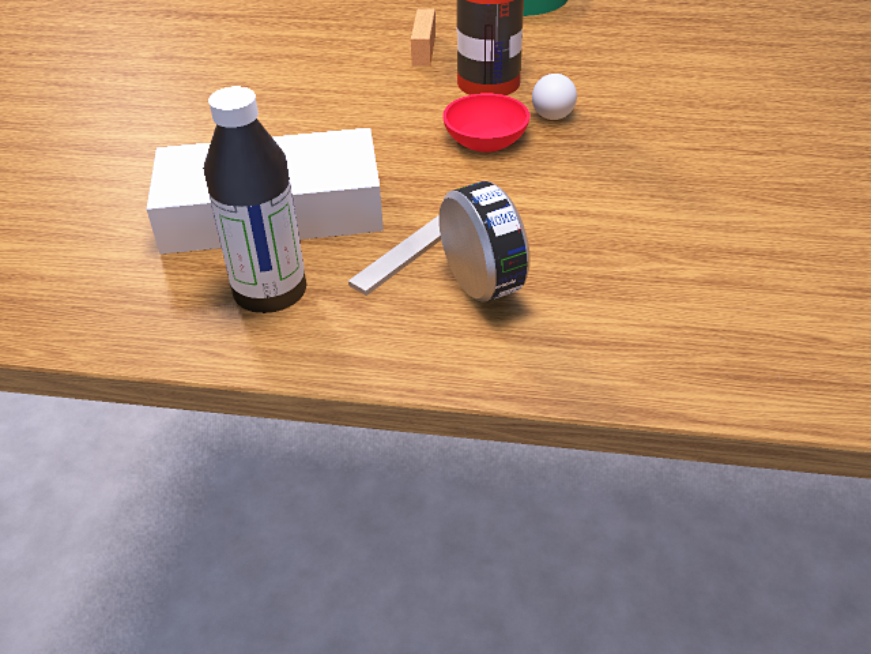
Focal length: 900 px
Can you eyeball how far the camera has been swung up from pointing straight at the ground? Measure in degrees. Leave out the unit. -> 47
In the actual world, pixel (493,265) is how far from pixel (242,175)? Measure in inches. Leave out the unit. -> 7.1
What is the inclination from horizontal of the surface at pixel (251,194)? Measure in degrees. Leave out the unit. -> 90
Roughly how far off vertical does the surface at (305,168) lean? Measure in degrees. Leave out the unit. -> 90
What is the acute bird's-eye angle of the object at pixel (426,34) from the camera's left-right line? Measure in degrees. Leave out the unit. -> 86
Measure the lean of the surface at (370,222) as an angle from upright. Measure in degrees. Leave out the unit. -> 0
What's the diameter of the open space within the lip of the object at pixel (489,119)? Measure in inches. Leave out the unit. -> 2.9
